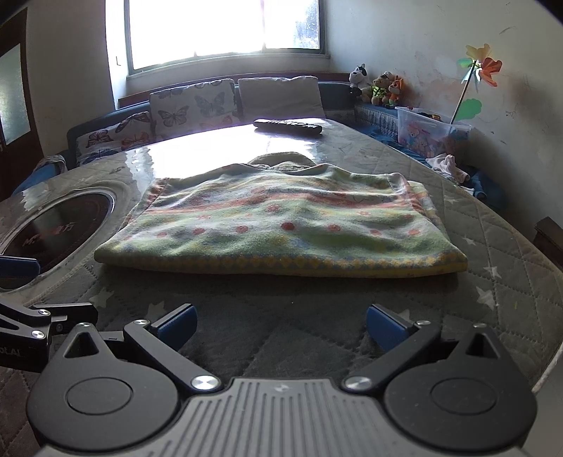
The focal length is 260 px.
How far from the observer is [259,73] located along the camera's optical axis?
207.5cm

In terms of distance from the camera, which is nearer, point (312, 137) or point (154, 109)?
point (312, 137)

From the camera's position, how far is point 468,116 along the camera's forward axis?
3.075 feet

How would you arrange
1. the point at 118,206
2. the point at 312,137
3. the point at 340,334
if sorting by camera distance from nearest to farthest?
the point at 340,334
the point at 118,206
the point at 312,137

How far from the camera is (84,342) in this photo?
68 millimetres

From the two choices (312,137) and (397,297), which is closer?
(397,297)

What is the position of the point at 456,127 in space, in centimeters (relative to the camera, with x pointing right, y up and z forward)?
(91.6, 60.1, 103.5)

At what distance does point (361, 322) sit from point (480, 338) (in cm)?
9.5

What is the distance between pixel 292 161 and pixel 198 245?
0.196 metres

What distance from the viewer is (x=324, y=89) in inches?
68.85

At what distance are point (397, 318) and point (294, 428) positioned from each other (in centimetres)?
7.9

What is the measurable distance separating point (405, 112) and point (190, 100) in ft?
4.465

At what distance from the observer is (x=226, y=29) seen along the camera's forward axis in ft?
6.354

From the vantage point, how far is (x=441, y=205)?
27.4 centimetres

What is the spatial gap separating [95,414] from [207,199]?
234mm

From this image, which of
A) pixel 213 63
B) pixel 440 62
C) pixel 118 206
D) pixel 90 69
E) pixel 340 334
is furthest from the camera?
pixel 213 63

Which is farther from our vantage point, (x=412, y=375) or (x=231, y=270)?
(x=231, y=270)

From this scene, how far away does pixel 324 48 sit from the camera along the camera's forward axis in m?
2.248

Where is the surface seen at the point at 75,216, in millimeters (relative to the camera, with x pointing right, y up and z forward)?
(-300, 39, 294)

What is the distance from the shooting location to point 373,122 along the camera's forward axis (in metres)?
1.673

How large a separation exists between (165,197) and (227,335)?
0.588ft

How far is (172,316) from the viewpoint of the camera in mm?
109

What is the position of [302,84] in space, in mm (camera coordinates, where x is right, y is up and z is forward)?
(156, 1147, 1634)
